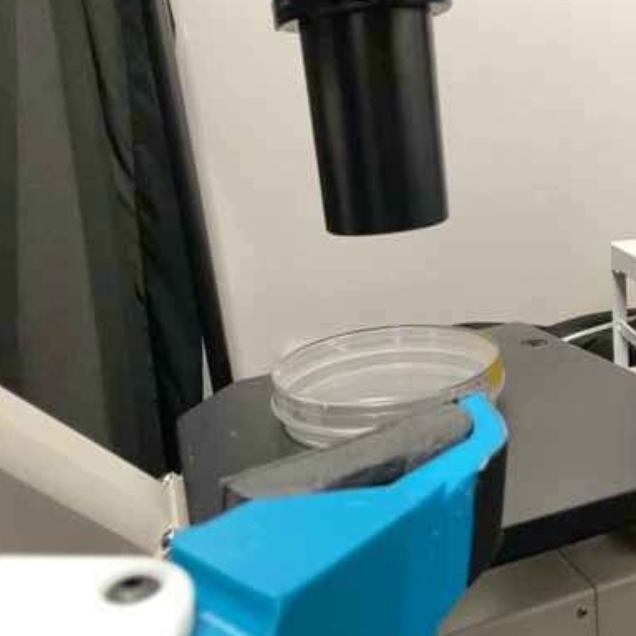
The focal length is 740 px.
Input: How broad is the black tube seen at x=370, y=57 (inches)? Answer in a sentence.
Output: I'd say 1.6 inches.
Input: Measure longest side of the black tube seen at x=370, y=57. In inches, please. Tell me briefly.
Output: Roughly 2.7 inches.
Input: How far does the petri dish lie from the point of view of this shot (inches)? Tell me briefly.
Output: Maybe 11.4 inches.
